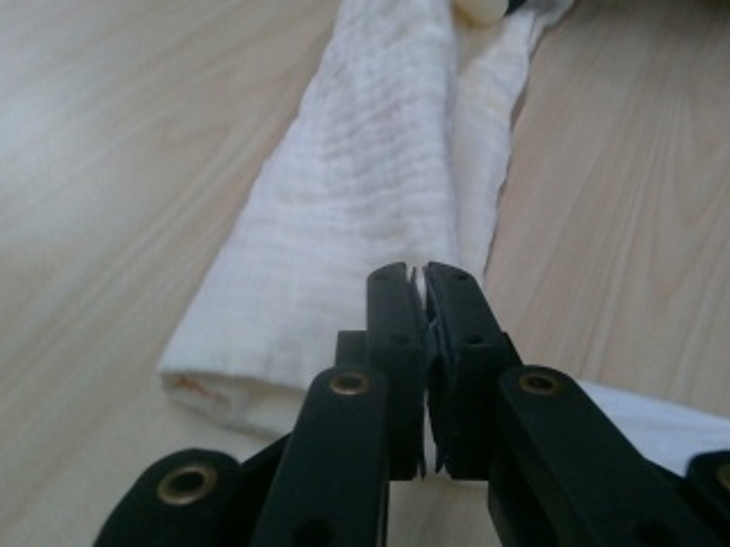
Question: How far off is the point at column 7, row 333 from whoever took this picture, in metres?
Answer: 0.144 m

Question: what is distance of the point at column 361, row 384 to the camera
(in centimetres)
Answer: 7.1 cm

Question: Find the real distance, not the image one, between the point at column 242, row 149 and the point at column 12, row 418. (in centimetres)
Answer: 11.4 cm

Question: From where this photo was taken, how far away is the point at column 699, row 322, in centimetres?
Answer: 15.8 cm

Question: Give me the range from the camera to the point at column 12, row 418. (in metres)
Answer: 0.131 m

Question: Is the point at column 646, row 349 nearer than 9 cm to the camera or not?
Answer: No

